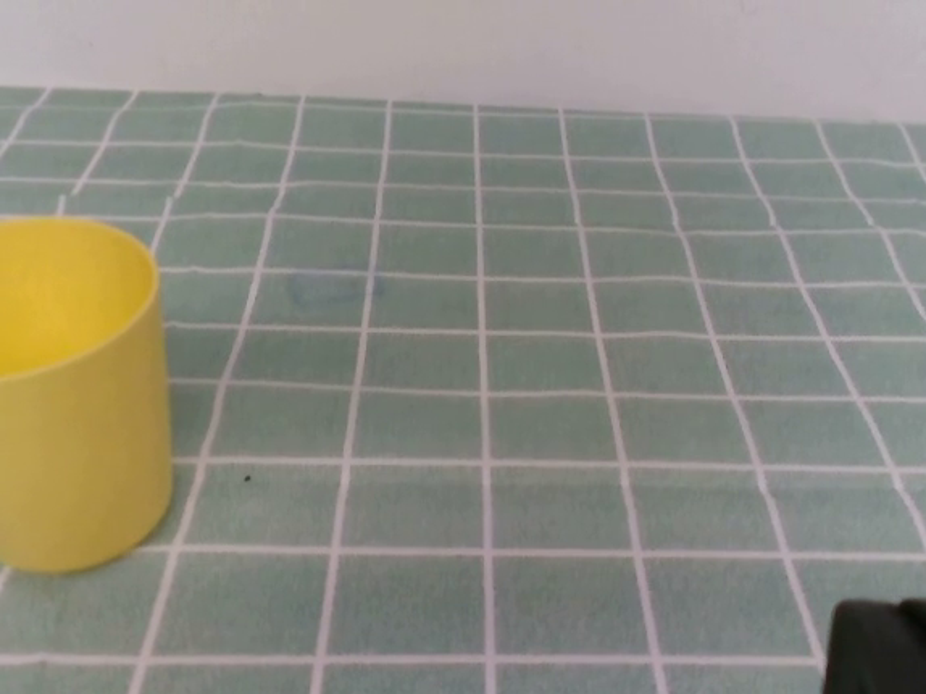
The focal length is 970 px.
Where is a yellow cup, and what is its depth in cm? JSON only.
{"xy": [84, 383], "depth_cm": 25.1}
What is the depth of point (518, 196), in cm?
50.1
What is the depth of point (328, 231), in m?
0.462
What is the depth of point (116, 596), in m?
0.294
